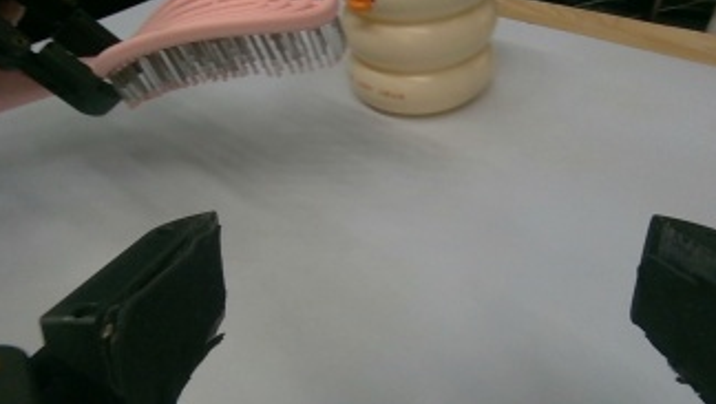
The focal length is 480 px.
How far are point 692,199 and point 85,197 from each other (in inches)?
13.66

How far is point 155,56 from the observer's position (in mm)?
218

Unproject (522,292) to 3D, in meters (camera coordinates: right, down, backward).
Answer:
(0.074, 0.041, -0.212)

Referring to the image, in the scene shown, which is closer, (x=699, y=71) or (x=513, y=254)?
(x=513, y=254)

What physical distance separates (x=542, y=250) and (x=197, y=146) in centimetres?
22.9

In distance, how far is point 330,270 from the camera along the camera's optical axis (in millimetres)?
235

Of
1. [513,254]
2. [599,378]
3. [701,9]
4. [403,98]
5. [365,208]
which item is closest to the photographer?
[599,378]

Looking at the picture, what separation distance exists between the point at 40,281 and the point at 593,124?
327 mm

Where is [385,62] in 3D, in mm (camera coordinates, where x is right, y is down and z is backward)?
(17, -85, -295)

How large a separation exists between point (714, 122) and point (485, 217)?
0.536 ft

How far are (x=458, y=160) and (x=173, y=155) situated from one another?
18.7 centimetres

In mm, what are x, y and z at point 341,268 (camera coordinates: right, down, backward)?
(-8, 33, -236)

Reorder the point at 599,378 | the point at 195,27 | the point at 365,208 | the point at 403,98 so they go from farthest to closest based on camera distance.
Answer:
1. the point at 403,98
2. the point at 365,208
3. the point at 195,27
4. the point at 599,378

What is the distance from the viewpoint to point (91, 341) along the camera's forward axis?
0.197 ft

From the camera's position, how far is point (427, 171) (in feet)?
0.920

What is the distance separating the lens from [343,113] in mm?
336

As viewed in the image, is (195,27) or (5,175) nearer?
(195,27)

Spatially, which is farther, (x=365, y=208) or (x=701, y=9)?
(x=701, y=9)

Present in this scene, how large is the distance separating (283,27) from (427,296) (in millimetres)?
131

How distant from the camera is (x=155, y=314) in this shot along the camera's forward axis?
0.069 m

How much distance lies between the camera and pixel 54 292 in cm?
24.8

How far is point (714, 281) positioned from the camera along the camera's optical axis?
0.069 meters

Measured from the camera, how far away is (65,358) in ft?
0.203
